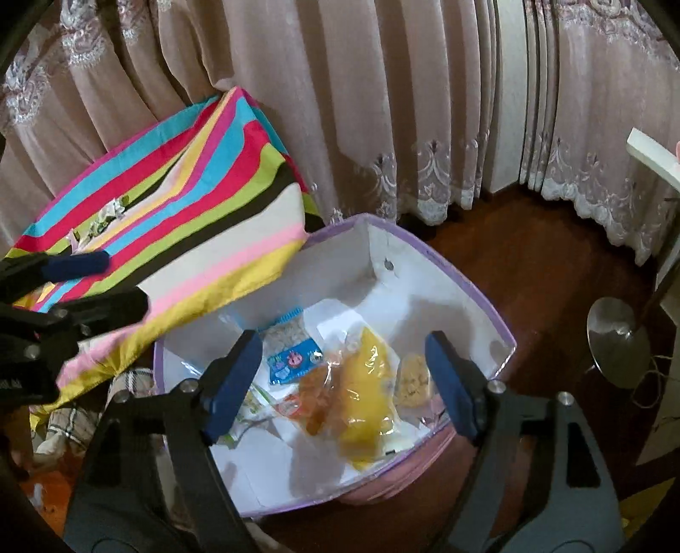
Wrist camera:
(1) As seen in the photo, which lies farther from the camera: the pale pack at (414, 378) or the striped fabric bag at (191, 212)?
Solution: the striped fabric bag
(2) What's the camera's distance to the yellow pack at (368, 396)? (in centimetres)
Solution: 26.3 centimetres or so.
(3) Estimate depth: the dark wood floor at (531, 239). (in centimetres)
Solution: Looks like 100.5 centimetres.
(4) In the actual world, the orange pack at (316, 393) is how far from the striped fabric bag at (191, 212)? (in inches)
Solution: About 12.8 inches.
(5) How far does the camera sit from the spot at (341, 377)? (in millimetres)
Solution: 286 millimetres from the camera.
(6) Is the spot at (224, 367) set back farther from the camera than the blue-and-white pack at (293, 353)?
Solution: no
